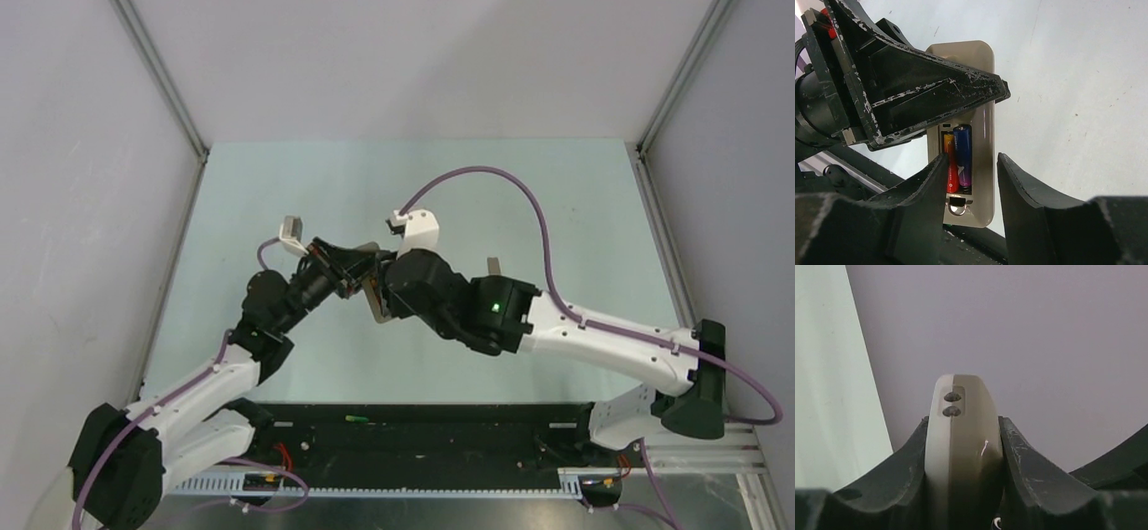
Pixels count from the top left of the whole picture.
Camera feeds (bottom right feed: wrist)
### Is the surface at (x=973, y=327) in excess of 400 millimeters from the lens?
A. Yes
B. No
A. Yes

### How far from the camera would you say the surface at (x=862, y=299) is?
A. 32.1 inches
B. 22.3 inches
A. 32.1 inches

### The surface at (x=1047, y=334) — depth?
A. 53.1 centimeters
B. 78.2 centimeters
B. 78.2 centimeters

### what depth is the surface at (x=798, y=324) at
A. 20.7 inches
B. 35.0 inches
A. 20.7 inches

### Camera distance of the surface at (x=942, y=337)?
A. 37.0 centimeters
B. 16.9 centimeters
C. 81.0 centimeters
C. 81.0 centimeters

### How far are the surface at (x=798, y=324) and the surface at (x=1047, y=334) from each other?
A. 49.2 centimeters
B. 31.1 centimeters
A. 49.2 centimeters

